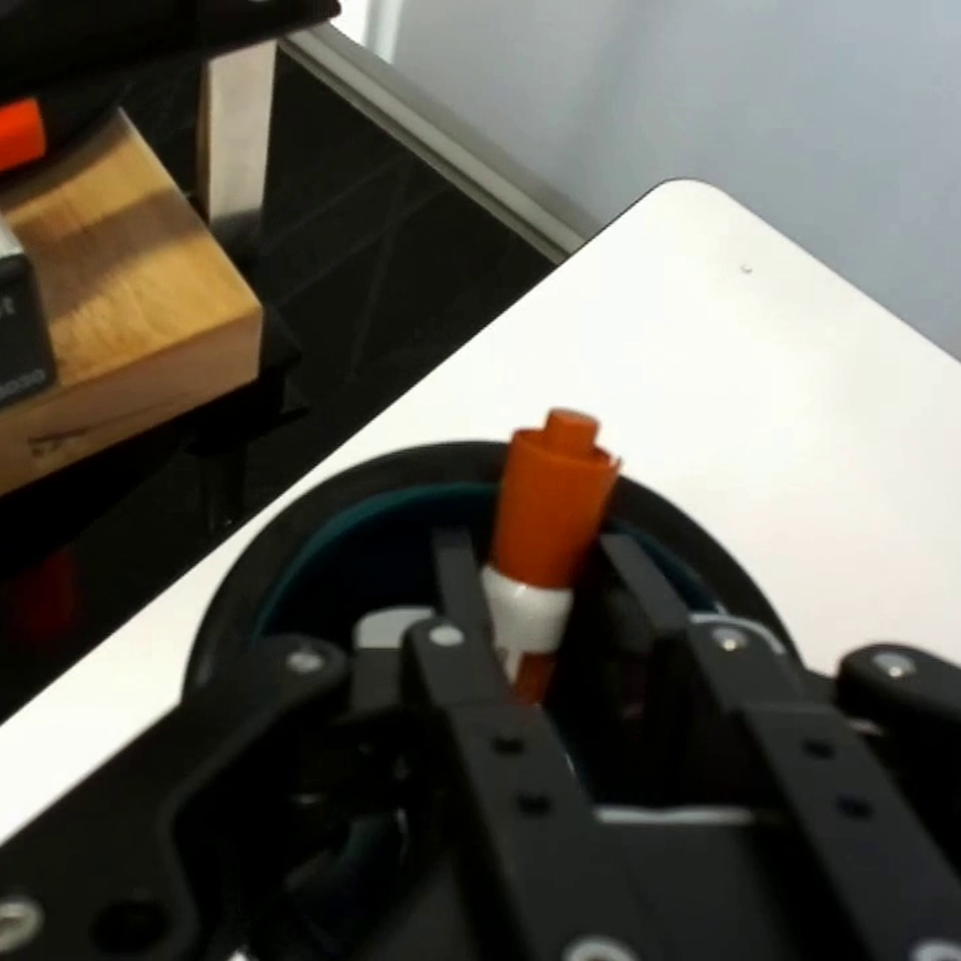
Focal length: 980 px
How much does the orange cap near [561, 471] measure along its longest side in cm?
3

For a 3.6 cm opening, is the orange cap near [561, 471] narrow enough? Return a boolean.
True

